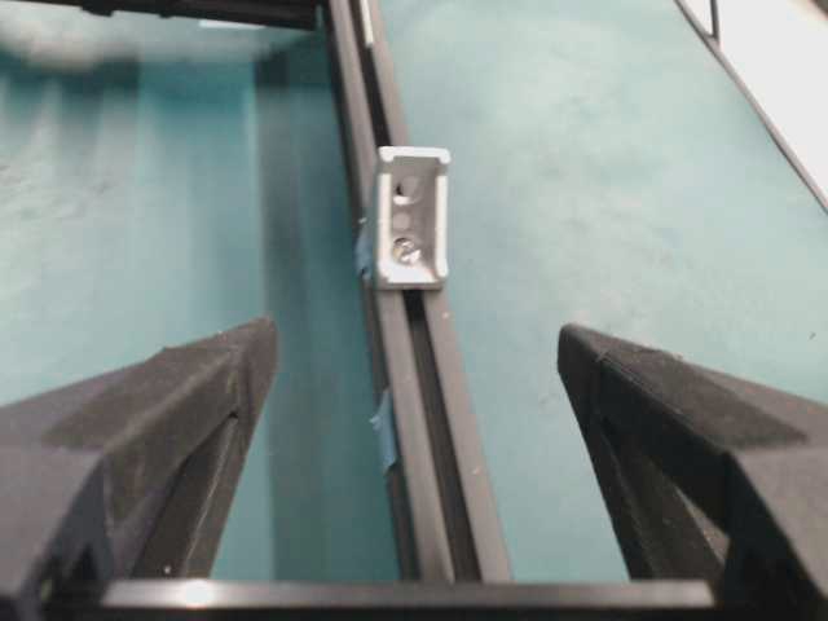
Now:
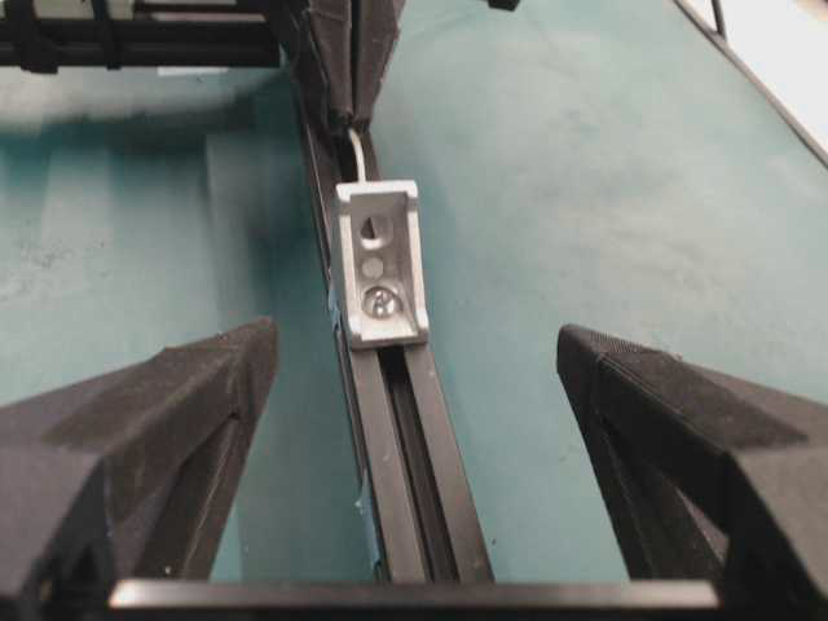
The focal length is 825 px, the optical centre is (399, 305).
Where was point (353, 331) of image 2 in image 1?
[382, 274]
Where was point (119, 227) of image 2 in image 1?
[165, 164]
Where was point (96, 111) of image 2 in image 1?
[142, 55]
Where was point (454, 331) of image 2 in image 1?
[459, 285]
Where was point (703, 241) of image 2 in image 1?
[681, 227]
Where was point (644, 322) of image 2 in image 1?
[624, 293]
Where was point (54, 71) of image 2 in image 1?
[110, 14]
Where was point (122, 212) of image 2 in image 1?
[167, 151]
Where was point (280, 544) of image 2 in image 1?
[303, 448]
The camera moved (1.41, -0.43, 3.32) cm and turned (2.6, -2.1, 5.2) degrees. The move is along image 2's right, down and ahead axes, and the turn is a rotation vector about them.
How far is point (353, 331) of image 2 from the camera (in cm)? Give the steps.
Same point in image 1: (382, 274)
Lens distortion: small
Corrected for the turn = (382, 274) rotated by (-2.6, 2.1, -5.2) degrees = (411, 312)
Shift in x = 411 − 353 = 58 px
Pixels from centre = 411 − 399 = 12 px
Depth = (focal length × move right − pixels from centre × move ahead) ÷ shift = (825 × 1.41 − 12 × 3.32) ÷ 58 = (1163.25 − 39.84) ÷ 58 = 1123.41 ÷ 58 = 19.4 cm
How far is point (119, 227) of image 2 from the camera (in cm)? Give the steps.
Same point in image 1: (165, 164)
Lens distortion: small
Corrected for the turn = (165, 164) rotated by (-2.6, 2.1, -5.2) degrees = (189, 223)
Shift in x = 189 − 119 = 70 px
Pixels from centre = 189 − 399 = -210 px
Depth = (focal length × move right − pixels from centre × move ahead) ÷ shift = (825 × 1.41 − (-210) × 3.32) ÷ 70 = (1163.25 − (-697.2)) ÷ 70 = 1860.45 ÷ 70 = 26.6 cm
